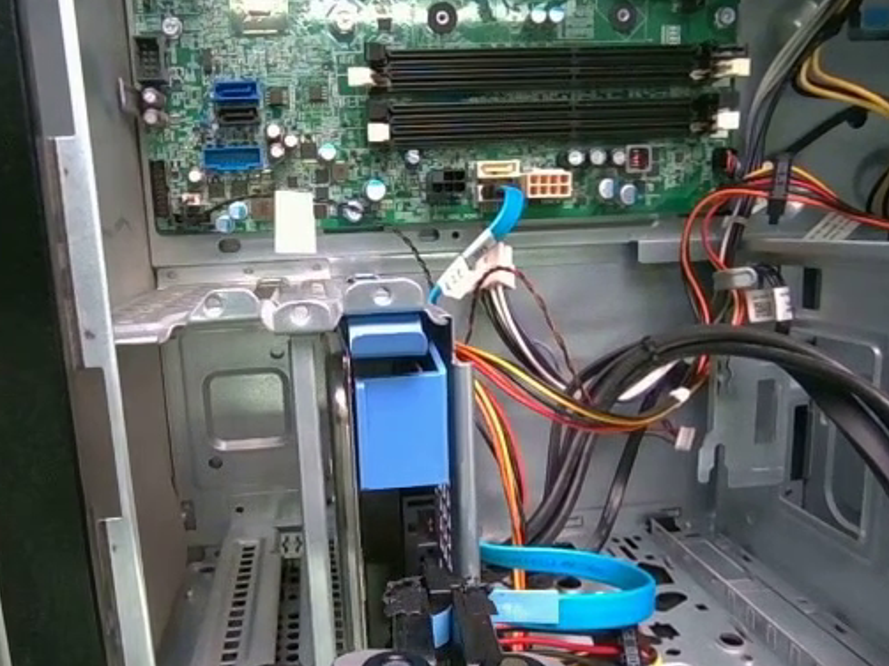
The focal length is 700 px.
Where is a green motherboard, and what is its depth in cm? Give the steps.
Position in the image: (396, 71)
Endpoints: (136, 77), (720, 77)
Size in the image = 720 - 136 = 584 px
Actual size: about 22.8 cm
Distance = focal length * actual size / size in the image = 700 * 22.8 / 584 = 27.3 cm
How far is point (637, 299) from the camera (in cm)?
31.7
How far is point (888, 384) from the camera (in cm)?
22.5
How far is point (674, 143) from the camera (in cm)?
29.4
